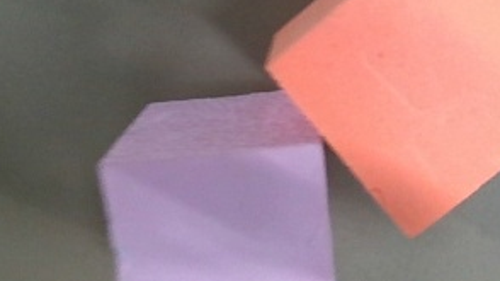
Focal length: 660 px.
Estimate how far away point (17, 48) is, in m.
0.23
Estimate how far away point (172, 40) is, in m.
0.22
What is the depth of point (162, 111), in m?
0.22
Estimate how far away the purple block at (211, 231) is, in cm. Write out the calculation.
True size ≈ 5.6 cm
Opposite edges: (113, 241), (328, 221)
Apparent size = √((328 − 113)² + (241 − 221)²) = 216 px
Distance = focal length × true size ÷ apparent size = 660 × 5.6 ÷ 216 = 17.1 cm
